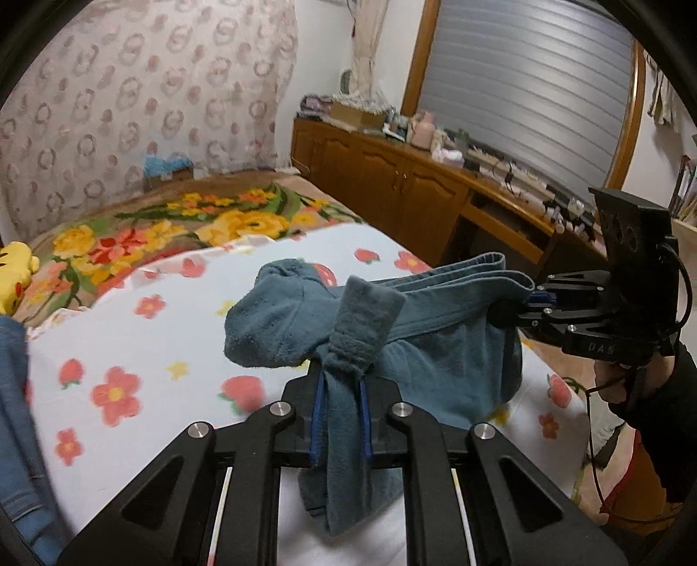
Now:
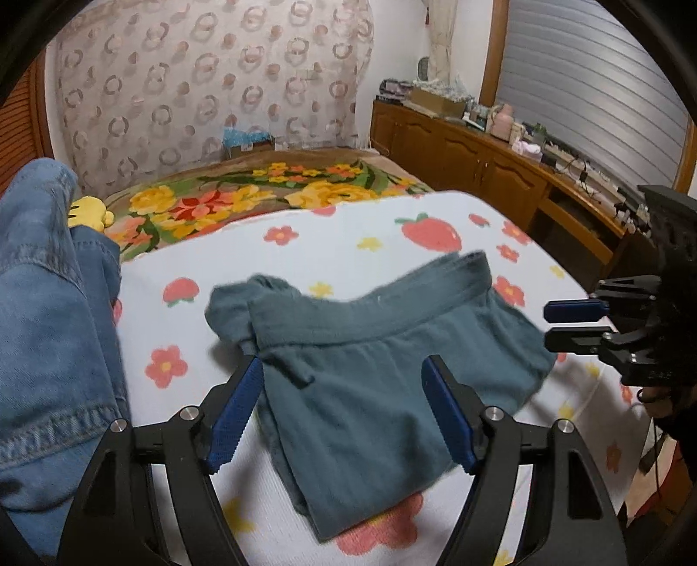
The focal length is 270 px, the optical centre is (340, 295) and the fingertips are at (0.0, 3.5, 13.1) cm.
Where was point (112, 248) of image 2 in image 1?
[19, 329]
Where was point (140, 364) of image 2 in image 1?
[50, 444]
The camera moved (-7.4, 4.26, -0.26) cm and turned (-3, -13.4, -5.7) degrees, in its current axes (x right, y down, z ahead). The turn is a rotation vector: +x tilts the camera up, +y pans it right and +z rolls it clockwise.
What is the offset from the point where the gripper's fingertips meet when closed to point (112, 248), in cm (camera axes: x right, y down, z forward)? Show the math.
Same point in image 1: (19, 329)
Lens distortion: too large to triangulate
Depth by eye ≈ 19.8 cm
Right of the camera ≈ -23.3 cm
Down from the camera ≈ -4.8 cm
From the fingertips = (right, down, depth) - fingertips = (-23.3, -4.8, 19.8) - (0.0, 3.5, 13.1) = (-23.3, -8.3, 6.7) cm
Between the fingers? no
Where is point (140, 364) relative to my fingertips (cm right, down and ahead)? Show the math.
Same point in image 1: (50, 444)
Lens distortion: too large to triangulate
Depth by eye ≈ 15.0 cm
Right of the camera ≈ -14.5 cm
Down from the camera ≈ 5.0 cm
From the fingertips = (right, down, depth) - fingertips = (-14.5, 5.0, 15.0) - (0.0, 3.5, 13.1) = (-14.5, 1.5, 1.9) cm
Between the fingers? no
